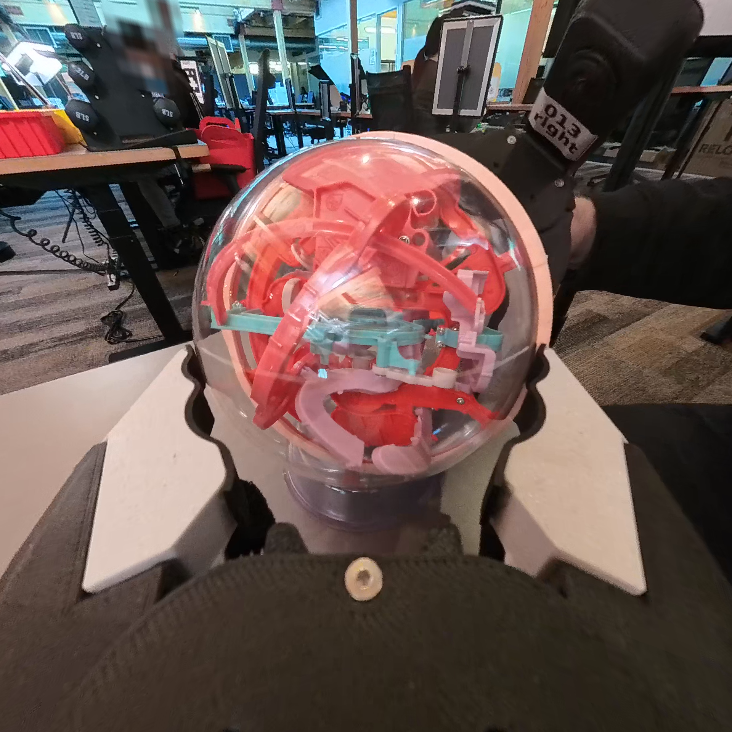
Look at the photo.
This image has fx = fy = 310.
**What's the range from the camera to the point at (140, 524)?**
6.0cm

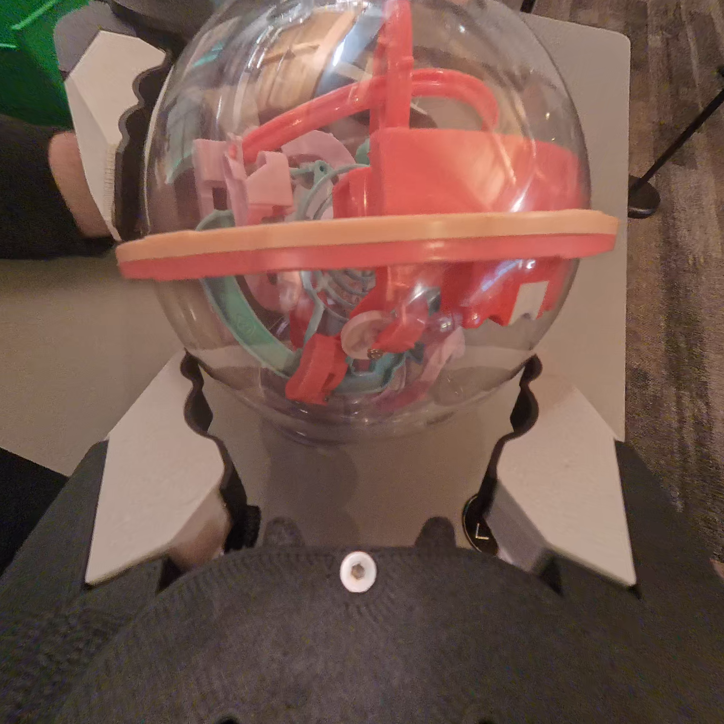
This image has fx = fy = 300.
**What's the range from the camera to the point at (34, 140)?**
19.7cm

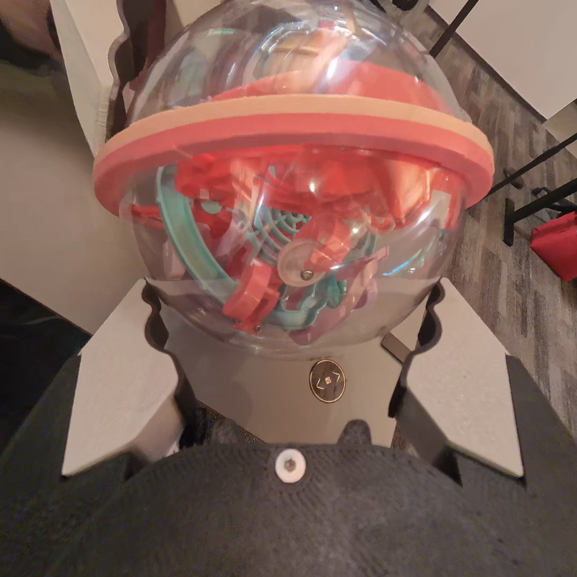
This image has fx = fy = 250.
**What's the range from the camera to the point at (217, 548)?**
4.0cm

